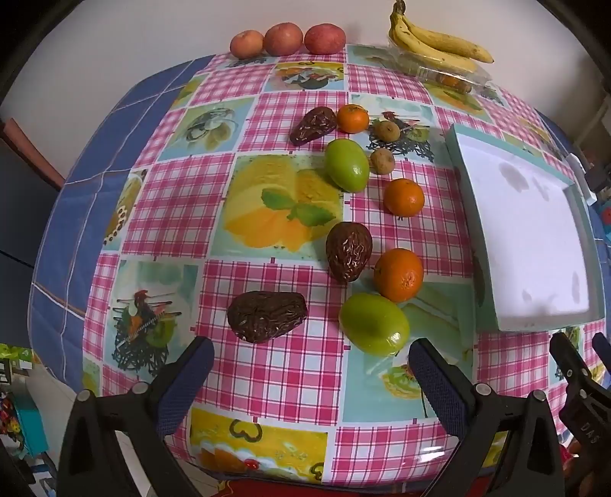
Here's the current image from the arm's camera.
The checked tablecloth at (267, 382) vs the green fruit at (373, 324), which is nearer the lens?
green fruit

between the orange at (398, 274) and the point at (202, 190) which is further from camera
point at (202, 190)

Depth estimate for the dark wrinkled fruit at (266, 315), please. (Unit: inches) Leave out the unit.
5.9

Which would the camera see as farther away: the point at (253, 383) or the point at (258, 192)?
point at (258, 192)

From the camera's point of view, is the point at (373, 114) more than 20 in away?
no

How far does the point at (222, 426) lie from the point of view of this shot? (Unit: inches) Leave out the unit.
5.8

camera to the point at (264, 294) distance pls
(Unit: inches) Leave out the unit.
6.3

